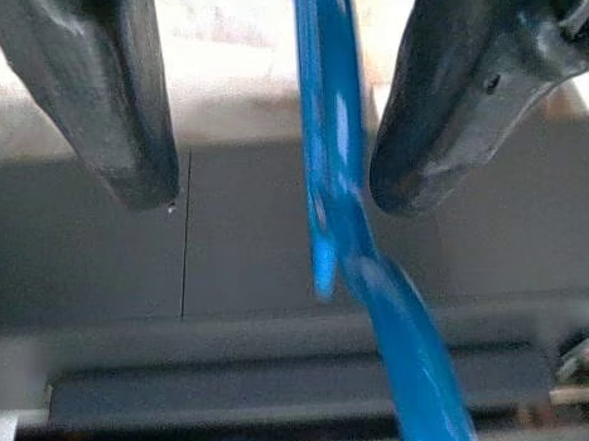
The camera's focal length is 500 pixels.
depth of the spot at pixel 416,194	9.7 centimeters
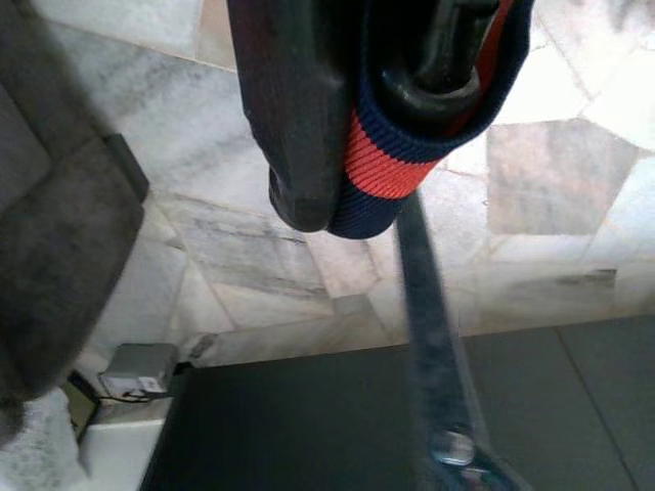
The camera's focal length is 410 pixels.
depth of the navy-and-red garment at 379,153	6.4 centimeters
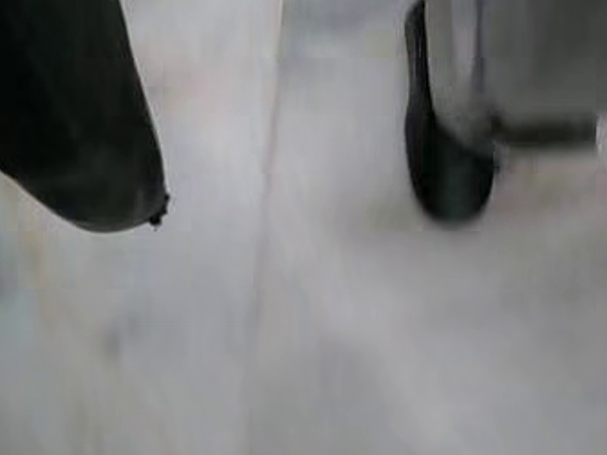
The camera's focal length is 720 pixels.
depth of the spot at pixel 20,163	7.9 centimeters
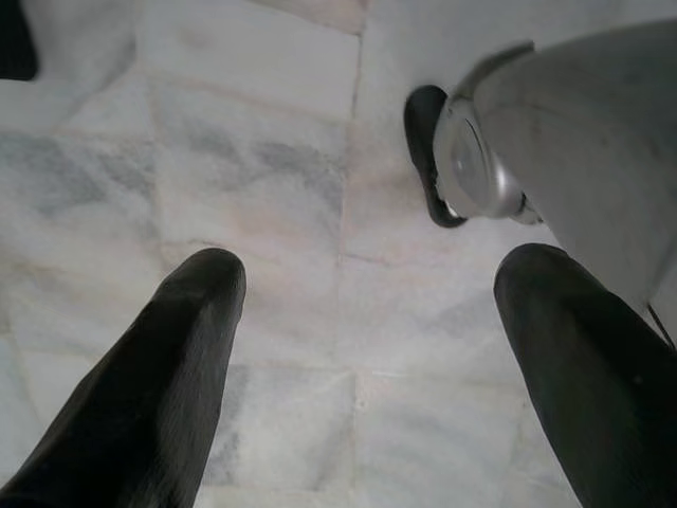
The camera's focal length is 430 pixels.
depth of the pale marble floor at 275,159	57.5 centimeters
